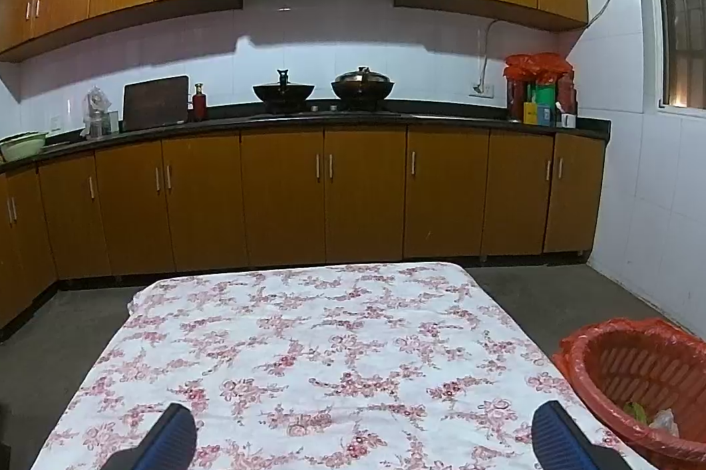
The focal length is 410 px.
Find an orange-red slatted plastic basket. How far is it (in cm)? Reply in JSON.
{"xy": [701, 393], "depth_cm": 44.1}
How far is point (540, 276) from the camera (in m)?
2.048
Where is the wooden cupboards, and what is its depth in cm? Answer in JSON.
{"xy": [302, 194], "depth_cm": 182.8}
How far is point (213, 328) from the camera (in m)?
0.524
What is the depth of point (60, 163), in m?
1.544
